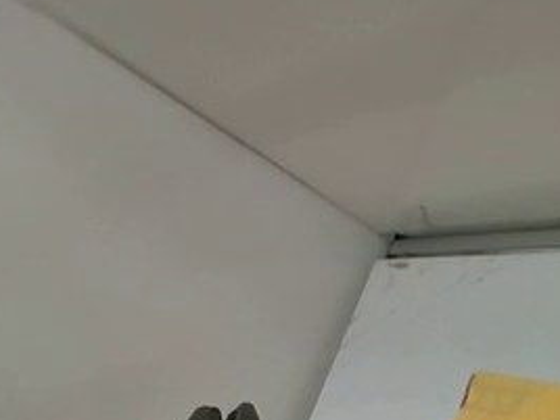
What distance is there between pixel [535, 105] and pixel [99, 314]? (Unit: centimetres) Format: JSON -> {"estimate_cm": 50.7}
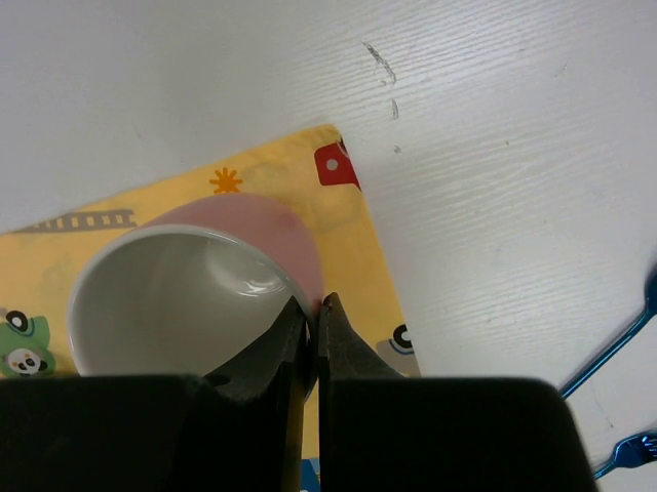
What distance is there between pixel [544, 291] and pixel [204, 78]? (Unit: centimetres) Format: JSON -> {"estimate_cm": 24.7}
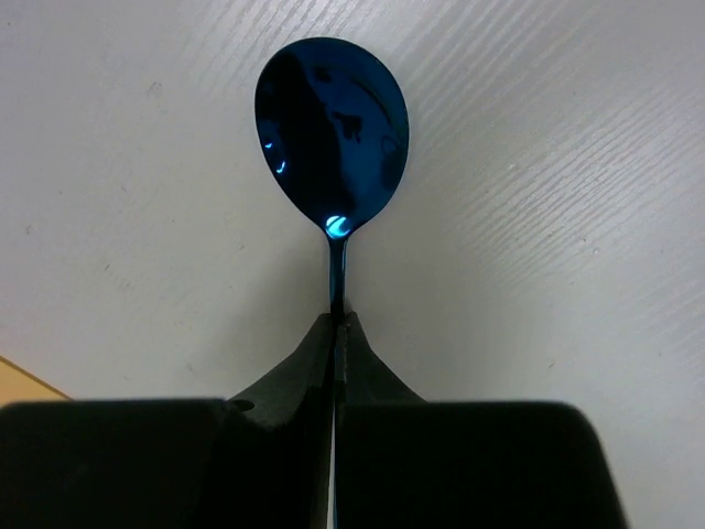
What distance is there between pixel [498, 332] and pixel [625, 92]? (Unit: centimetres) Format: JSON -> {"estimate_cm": 8.3}
